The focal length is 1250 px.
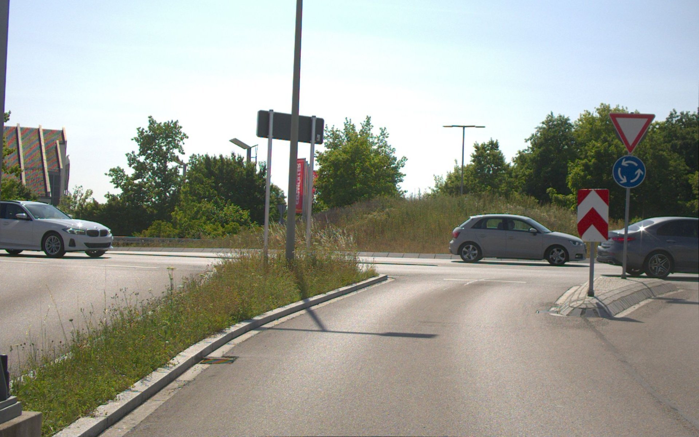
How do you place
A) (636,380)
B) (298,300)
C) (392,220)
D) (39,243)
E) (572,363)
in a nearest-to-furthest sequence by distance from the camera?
(636,380) < (572,363) < (298,300) < (39,243) < (392,220)

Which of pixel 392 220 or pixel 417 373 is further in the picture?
pixel 392 220

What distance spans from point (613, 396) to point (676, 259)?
1941 cm

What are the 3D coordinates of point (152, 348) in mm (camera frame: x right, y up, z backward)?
(-1653, -1134, -10572)

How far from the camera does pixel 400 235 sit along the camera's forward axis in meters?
47.5

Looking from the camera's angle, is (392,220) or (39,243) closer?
(39,243)

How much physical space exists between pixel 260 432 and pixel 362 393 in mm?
1891

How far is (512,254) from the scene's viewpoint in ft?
117

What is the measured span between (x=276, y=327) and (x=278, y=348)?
2076mm

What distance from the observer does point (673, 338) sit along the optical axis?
1425cm

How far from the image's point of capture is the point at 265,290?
1746cm

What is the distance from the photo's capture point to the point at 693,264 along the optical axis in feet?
93.3

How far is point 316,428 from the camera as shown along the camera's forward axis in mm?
8344

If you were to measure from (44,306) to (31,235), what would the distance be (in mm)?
16181

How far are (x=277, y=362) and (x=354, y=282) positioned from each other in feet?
31.1

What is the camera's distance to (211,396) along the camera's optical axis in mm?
9402

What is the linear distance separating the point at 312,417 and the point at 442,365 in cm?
316

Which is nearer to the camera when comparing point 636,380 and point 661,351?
point 636,380

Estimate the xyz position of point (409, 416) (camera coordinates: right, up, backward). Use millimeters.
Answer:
(430, -1399, -8667)

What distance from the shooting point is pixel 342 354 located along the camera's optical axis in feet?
40.3

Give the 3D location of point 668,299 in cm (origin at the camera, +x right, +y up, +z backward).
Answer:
(538, -142, -2091)

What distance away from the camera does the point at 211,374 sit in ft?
34.7

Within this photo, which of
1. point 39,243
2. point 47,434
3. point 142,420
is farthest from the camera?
point 39,243
